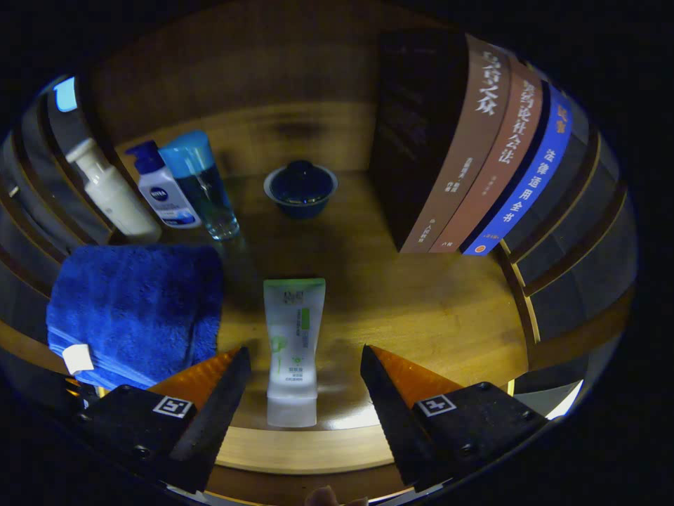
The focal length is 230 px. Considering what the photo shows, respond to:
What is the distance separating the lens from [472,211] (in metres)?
0.18

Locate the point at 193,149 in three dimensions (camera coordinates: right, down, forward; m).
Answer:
(-0.101, -0.089, 0.127)

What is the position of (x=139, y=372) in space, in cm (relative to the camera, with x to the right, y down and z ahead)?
(-12.7, 9.1, 8.7)

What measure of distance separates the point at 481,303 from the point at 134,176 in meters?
0.52

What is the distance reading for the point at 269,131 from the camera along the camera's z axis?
23.8 cm

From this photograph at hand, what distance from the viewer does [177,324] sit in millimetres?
122

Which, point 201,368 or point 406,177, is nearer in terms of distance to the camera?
point 201,368

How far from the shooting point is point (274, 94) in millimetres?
192

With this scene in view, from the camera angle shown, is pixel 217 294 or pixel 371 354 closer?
pixel 371 354

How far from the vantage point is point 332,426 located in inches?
5.28

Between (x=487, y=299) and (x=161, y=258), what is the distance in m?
0.32

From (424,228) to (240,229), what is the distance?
196 millimetres

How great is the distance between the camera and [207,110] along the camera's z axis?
0.617 feet

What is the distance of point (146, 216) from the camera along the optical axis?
19.9 centimetres

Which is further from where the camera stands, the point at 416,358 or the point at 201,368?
the point at 416,358

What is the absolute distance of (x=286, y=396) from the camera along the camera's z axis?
13.7cm

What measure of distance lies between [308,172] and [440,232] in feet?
0.48
